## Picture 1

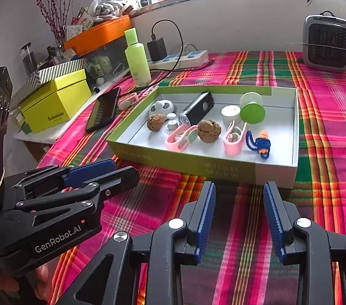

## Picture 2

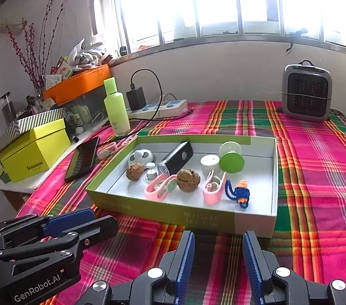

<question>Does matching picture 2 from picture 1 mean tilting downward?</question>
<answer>no</answer>
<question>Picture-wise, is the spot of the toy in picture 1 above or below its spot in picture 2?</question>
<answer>above</answer>
